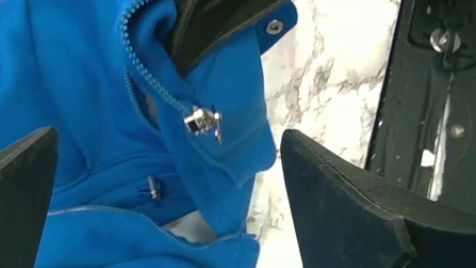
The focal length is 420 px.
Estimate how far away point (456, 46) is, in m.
0.44
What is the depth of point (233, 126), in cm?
23.0
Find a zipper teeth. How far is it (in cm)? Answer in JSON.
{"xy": [76, 208], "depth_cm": 33.9}
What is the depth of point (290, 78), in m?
0.45
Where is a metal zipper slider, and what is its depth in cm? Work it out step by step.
Location: (203, 121)
Edge pixels: (202, 133), (210, 109)
Size in pixels = √((210 − 202)² + (133 − 109)²) = 25 px
Physical size ≈ 1.0 cm
Distance from the camera = focal length × physical size ÷ size in pixels = 420 × 1.0 ÷ 25 = 16.8 cm
